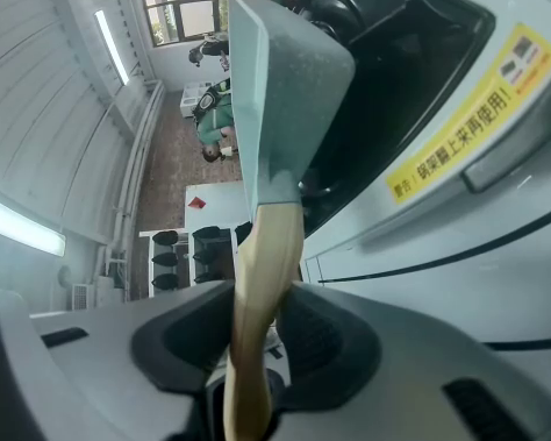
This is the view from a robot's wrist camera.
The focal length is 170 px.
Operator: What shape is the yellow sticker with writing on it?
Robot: A long rectangle
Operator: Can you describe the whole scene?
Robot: The view is turned on its side, with a black gripper holding the wooden handle of a pale, flat-sided tool in front of a white machine with a dark opening and a yellow label. Behind it is a room with a brownish floor, white walls, bright strip lights and a window. People, a white table and some black objects can be seen in the background.
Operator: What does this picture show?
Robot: It shows a sideways view from a robot's gripper holding a pale tool with a wooden handle beside a white machine in a large room.
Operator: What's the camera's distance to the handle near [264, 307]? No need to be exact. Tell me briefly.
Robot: Estimated at 9 cm.
